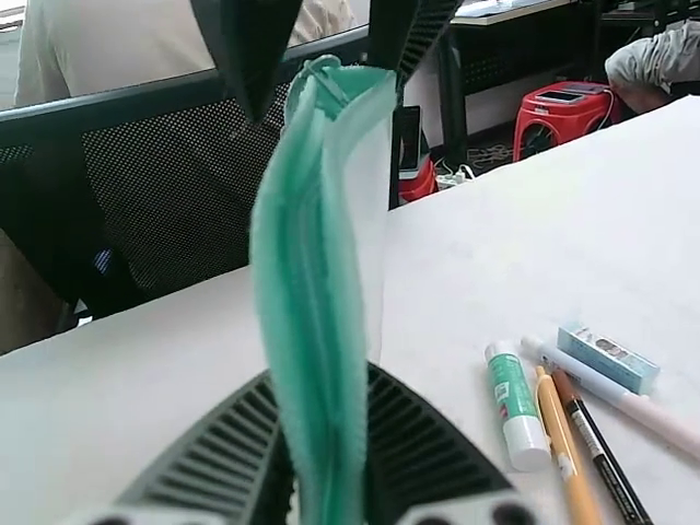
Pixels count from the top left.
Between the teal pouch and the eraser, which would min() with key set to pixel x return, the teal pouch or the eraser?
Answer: the teal pouch
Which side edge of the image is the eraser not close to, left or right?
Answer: left
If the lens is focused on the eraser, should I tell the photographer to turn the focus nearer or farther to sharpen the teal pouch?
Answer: nearer
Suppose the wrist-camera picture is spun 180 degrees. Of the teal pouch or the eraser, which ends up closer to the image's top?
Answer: the eraser
